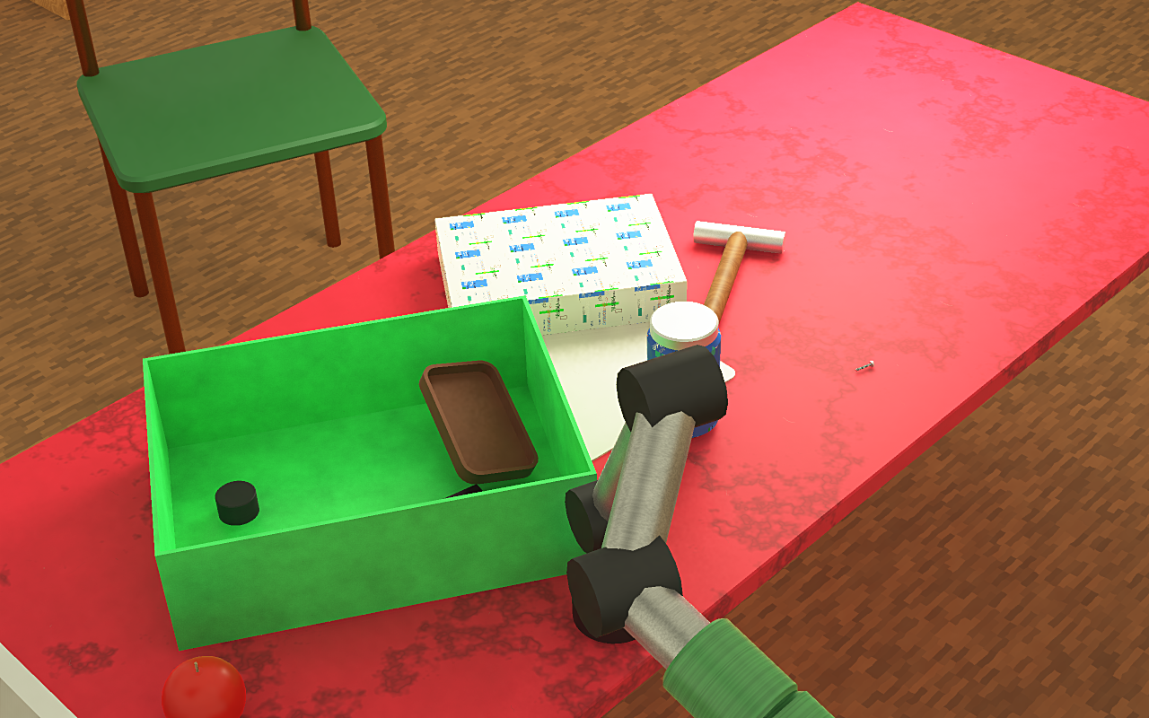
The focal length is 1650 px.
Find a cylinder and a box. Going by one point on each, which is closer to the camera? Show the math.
Cylinder: at (237, 503), depth ≈ 163.5 cm
Box: at (565, 261), depth ≈ 192.2 cm
Comparison: 163.5 < 192.2
Closer to the camera: cylinder
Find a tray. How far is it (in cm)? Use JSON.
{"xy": [478, 422], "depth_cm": 170.2}
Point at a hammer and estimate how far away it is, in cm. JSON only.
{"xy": [732, 255], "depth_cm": 196.9}
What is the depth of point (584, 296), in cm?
187.1
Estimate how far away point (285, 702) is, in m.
1.466
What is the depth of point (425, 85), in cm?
375.2
